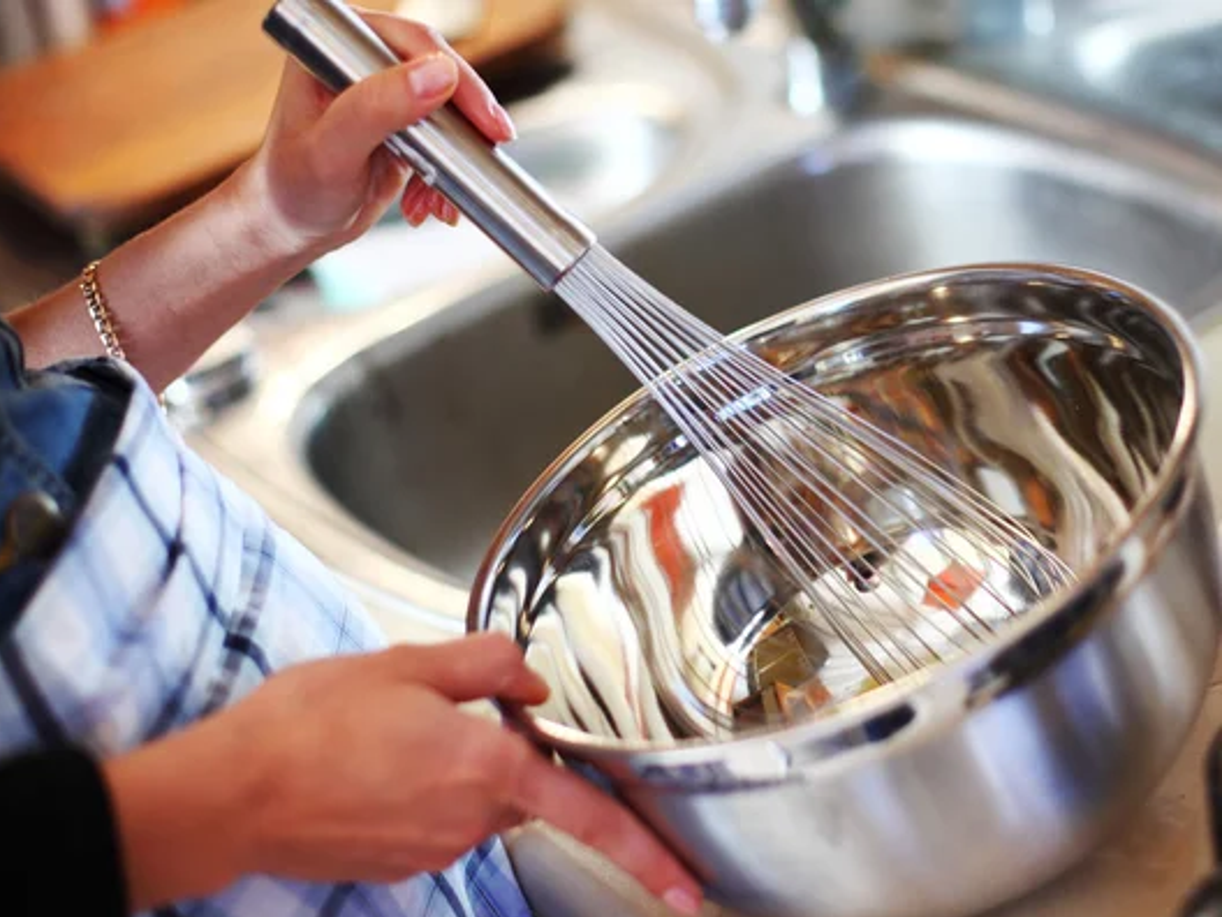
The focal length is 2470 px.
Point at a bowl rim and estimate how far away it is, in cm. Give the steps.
Pixel: (952, 672)
Endpoints: (508, 714), (1195, 415)
Apparent size = √((1195 − 508)² + (714 − 415)²) = 749 px
Physical size ≈ 26.0 cm
Depth = focal length × physical size / apparent size = 2470 × 26.0 / 749 = 85.7 cm
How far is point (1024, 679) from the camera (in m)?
0.848
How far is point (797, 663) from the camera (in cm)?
109.4
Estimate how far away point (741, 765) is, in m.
0.861
